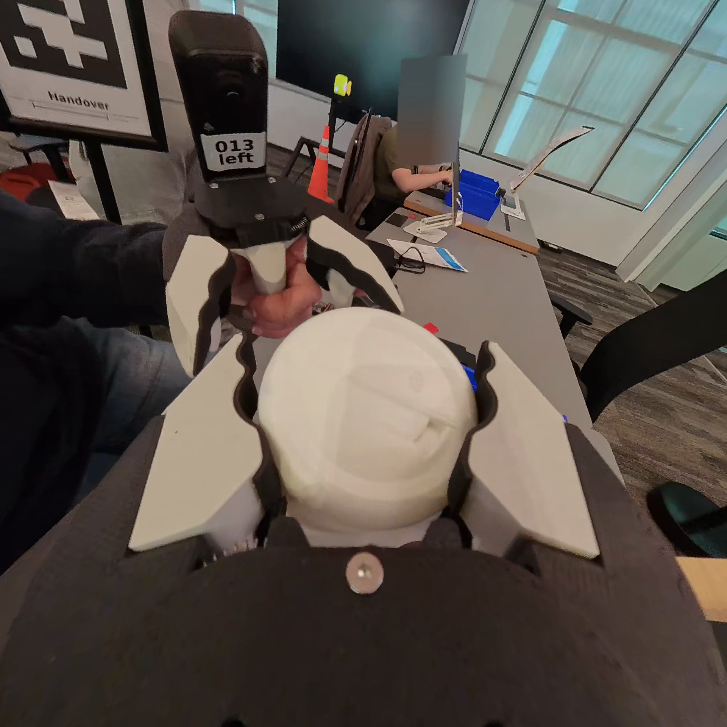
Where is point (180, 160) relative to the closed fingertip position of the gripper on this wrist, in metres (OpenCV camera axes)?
(-0.578, -0.624, 0.808)

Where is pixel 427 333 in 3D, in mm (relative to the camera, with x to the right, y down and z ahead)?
(23, -11, 111)

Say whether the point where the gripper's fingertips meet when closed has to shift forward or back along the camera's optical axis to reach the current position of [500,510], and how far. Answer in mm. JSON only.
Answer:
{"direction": "back", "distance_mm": 89}

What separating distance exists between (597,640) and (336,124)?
4.84 meters

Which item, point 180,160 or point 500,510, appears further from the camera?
point 180,160

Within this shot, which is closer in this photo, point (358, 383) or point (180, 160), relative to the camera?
point (358, 383)

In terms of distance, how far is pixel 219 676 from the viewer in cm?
4.0

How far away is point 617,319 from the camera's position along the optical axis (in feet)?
10.17

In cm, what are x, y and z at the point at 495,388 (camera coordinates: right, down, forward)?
(4.2, 0.8, 9.7)

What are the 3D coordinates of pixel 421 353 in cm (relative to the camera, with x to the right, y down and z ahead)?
(2.0, -0.4, 10.5)

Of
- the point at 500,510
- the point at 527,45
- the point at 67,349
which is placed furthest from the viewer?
the point at 527,45

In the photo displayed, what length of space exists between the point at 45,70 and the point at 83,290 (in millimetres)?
481

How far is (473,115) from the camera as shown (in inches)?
155.55

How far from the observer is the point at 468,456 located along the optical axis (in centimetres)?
7.5

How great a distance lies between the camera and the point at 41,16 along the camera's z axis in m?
0.46

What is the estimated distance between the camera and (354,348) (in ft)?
0.33

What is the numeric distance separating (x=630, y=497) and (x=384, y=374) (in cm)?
6.5

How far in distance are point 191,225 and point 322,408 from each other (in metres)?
0.18

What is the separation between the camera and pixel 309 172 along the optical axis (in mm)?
4095

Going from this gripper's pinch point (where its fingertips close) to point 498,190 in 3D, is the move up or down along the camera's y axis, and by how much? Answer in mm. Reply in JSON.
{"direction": "up", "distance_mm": 1261}

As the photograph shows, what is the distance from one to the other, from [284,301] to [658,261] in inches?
217.91

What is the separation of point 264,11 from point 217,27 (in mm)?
5817

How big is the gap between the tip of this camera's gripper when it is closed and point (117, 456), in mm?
509

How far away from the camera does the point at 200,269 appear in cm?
17.8

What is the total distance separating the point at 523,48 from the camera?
3.50 metres

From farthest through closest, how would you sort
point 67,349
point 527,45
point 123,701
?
point 527,45, point 67,349, point 123,701

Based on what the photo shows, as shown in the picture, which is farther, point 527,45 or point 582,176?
point 582,176
